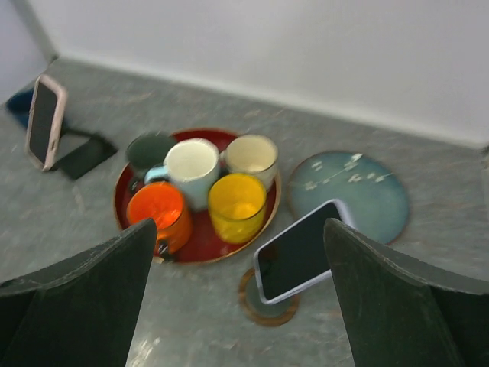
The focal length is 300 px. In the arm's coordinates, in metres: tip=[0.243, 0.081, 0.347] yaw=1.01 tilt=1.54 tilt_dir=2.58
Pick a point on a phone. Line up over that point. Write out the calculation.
Phone: pixel (291, 263)
Where the gripper would land: (247, 351)
Offset right in the image ≈ 0.055 m
Offset up in the image ≈ 0.071 m
Image right, in the arm's axes = (cos(yaw), sin(yaw)) = (cos(1.01), sin(1.01)) = (0.532, 0.847)
Image up, in the arm's axes = (-sin(yaw), cos(yaw)) = (-0.847, 0.532)
Move = offset right × image right + offset up × image up = 0.055 × (0.532, 0.847) + 0.071 × (-0.847, 0.532) = (-0.031, 0.084) m
Goal = tip + move = (0.243, 0.081) + (-0.031, 0.084) = (0.212, 0.165) m
Length of the move = √((-0.031)² + 0.084²) = 0.090 m
Lined up before the move (within 0.02 m)? 0.090 ≥ 0.02, so no
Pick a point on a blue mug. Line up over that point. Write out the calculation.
Blue mug: pixel (191, 166)
Where the gripper would land: (247, 351)
Offset right in the image ≈ -0.080 m
Offset up in the image ≈ 0.231 m
Image right, in the arm's axes = (cos(yaw), sin(yaw)) = (cos(1.01), sin(1.01)) = (0.532, 0.847)
Image up, in the arm's axes = (-sin(yaw), cos(yaw)) = (-0.847, 0.532)
Move = offset right × image right + offset up × image up = -0.080 × (0.532, 0.847) + 0.231 × (-0.847, 0.532) = (-0.238, 0.055) m
Goal = tip + move = (0.243, 0.081) + (-0.238, 0.055) = (0.005, 0.136) m
Length of the move = √((-0.238)² + 0.055²) = 0.244 m
Lined up before the move (within 0.02 m)? 0.244 ≥ 0.02, so no
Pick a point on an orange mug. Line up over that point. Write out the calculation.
Orange mug: pixel (158, 202)
Where the gripper would land: (247, 351)
Offset right in the image ≈ -0.132 m
Offset up in the image ≈ 0.190 m
Image right, in the arm's axes = (cos(yaw), sin(yaw)) = (cos(1.01), sin(1.01)) = (0.532, 0.847)
Image up, in the arm's axes = (-sin(yaw), cos(yaw)) = (-0.847, 0.532)
Move = offset right × image right + offset up × image up = -0.132 × (0.532, 0.847) + 0.190 × (-0.847, 0.532) = (-0.231, -0.011) m
Goal = tip + move = (0.243, 0.081) + (-0.231, -0.011) = (0.012, 0.070) m
Length of the move = √((-0.231)² + (-0.011)²) = 0.231 m
Lined up before the move (within 0.02 m)? 0.231 ≥ 0.02, so no
